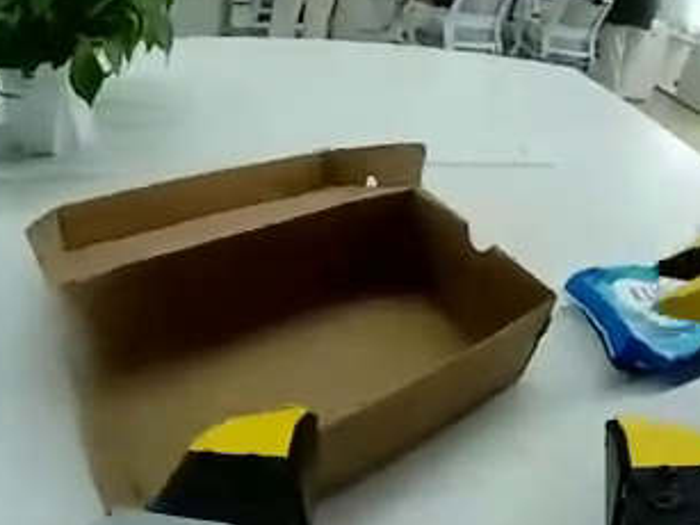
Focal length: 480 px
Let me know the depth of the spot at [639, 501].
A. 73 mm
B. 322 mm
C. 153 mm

A

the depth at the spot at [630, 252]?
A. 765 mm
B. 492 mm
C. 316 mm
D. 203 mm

B

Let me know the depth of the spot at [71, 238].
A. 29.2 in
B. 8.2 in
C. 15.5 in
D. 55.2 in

C

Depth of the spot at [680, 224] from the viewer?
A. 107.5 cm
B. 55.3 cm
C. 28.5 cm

B

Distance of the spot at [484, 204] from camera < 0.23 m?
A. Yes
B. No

B

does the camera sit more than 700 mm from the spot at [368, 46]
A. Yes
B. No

A

